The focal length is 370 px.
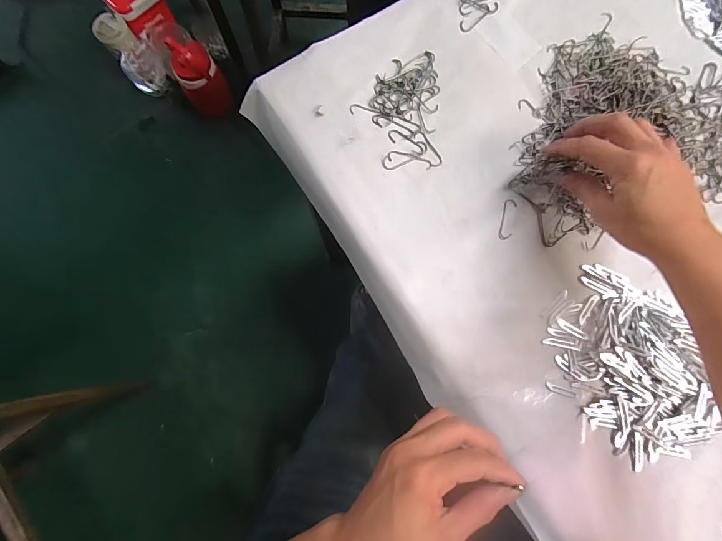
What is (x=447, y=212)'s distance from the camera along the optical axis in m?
0.372

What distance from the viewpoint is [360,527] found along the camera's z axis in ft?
0.776

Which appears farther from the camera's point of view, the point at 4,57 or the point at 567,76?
the point at 4,57

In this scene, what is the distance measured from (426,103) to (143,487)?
4.536 ft

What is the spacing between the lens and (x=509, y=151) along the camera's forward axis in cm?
38.2

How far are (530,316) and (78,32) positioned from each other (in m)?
1.813

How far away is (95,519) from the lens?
111.4 cm

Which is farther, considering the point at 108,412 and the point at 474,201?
the point at 108,412

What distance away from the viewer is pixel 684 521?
0.325 m

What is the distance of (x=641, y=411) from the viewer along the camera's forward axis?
0.334 metres

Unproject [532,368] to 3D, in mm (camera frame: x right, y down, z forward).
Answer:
(161, 92, 347)

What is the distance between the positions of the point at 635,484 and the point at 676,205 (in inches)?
9.64

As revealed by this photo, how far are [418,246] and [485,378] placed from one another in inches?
5.45

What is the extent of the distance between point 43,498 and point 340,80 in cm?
140.1

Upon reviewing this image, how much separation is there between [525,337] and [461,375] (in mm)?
74

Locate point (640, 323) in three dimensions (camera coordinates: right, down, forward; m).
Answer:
(0.263, 0.050, 0.349)

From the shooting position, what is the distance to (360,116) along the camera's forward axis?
0.390 meters

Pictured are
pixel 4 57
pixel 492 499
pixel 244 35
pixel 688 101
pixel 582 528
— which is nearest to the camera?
pixel 492 499

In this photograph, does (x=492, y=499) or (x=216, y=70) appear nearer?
(x=492, y=499)

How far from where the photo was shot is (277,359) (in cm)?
130.5

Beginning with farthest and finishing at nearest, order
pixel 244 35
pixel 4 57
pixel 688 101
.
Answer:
pixel 4 57
pixel 244 35
pixel 688 101

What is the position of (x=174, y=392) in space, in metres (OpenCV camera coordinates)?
(-0.578, 0.379, 1.150)

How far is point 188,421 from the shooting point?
116.9cm
